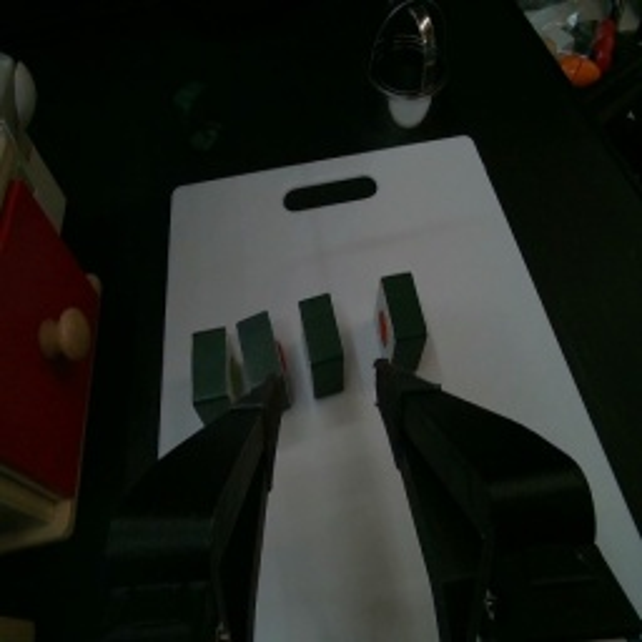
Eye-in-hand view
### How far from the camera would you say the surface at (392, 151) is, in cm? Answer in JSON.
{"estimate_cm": 33.8}

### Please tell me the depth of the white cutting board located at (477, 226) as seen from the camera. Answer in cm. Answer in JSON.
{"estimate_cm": 30.3}

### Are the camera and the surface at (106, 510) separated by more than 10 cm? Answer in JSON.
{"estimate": true}

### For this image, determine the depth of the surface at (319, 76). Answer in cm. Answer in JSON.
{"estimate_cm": 38.3}

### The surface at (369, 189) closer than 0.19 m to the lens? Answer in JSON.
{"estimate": false}

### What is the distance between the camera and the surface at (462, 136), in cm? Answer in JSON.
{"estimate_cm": 34.2}

